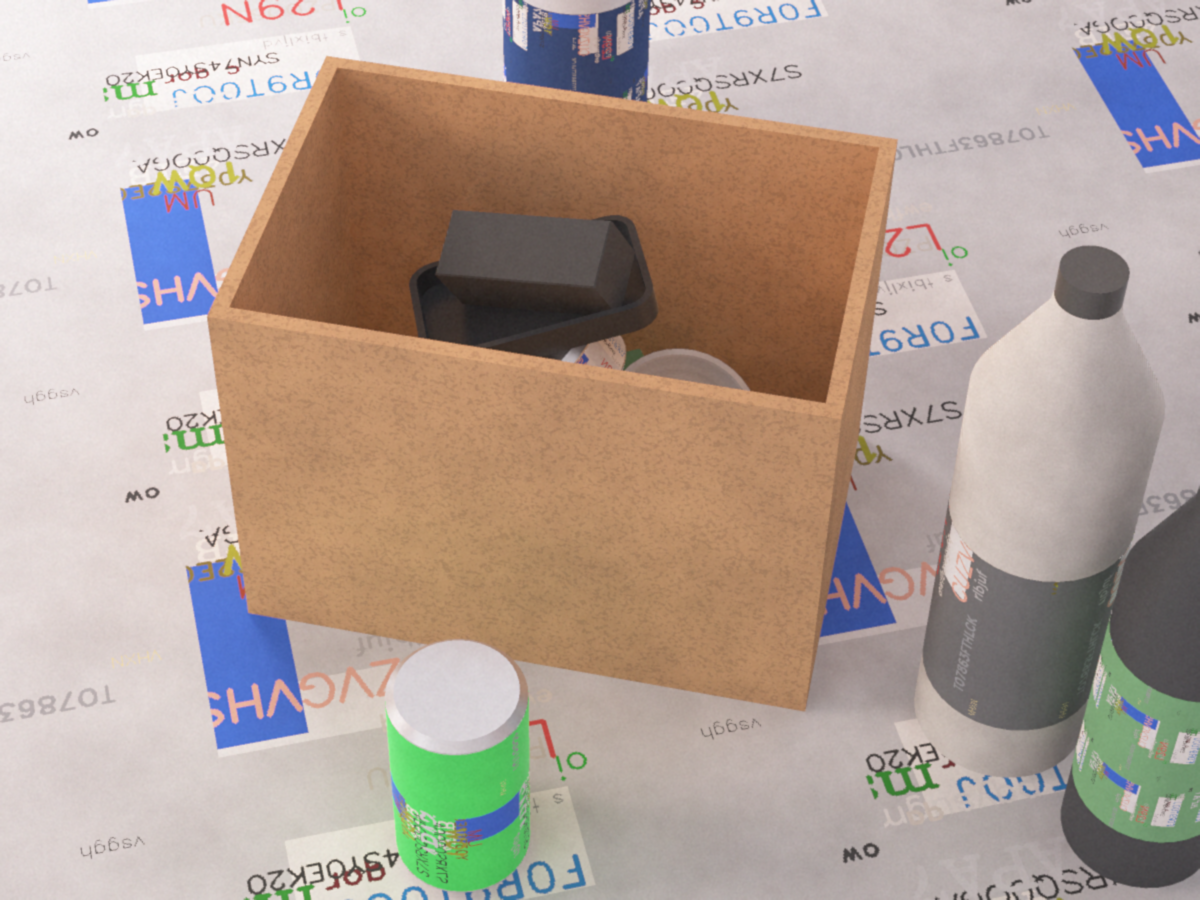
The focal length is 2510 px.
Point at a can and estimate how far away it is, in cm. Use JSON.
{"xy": [459, 764], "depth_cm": 113.7}
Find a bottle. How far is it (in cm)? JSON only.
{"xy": [1039, 525], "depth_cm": 113.0}
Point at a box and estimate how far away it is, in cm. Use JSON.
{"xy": [535, 262], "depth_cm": 124.7}
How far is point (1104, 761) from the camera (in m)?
1.179
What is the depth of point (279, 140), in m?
1.598
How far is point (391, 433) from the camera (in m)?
1.207
